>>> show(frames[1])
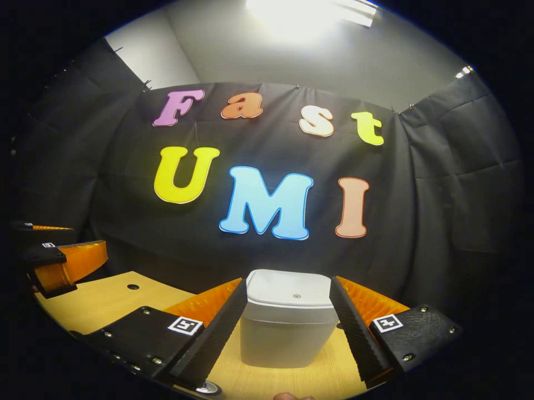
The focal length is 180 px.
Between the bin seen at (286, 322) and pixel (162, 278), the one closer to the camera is the bin seen at (286, 322).
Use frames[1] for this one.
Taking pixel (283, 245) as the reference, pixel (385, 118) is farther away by 19.8 centimetres.
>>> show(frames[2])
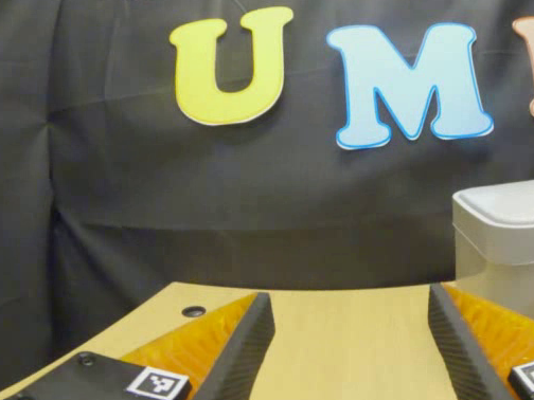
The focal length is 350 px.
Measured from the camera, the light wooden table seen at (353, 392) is 43.8 centimetres away.
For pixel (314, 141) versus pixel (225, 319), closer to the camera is pixel (225, 319).
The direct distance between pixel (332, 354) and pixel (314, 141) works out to 52.5 centimetres.
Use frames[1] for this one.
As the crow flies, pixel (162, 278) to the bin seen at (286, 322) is 66.1 centimetres.
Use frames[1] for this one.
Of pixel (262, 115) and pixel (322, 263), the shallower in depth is pixel (322, 263).
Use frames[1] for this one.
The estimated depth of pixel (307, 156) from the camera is 74.6 centimetres.
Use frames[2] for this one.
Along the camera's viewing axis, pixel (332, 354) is 55.8 centimetres out.
